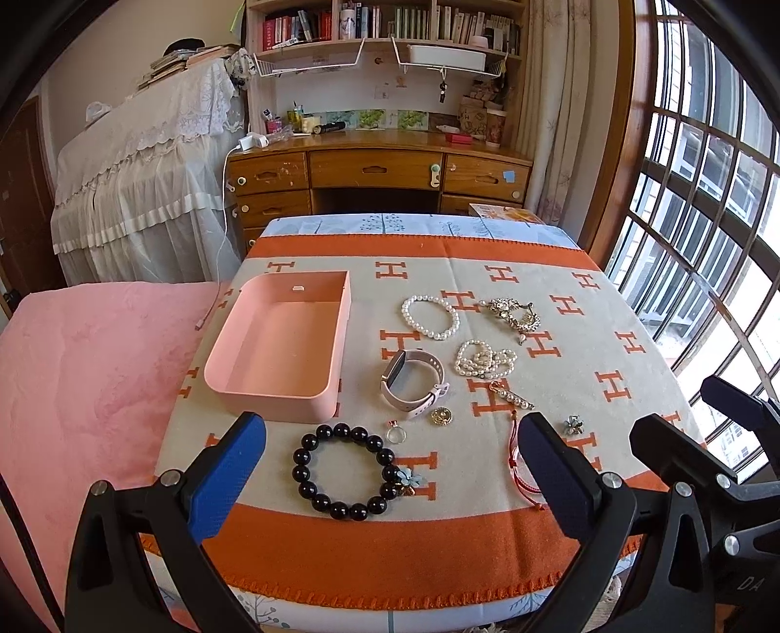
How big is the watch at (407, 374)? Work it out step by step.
Real span ≈ 6.0 cm
Edge pixels: (393, 356), (432, 405)
Span in the image = √((432 − 393)² + (405 − 356)²) = 63 px
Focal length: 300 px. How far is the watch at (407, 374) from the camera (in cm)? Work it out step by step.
Depth = focal length × real span ÷ span in the image = 300 × 6.0 ÷ 63 = 28.6 cm
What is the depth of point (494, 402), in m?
0.282
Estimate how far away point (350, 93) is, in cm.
114.9
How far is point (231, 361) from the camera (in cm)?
30.1
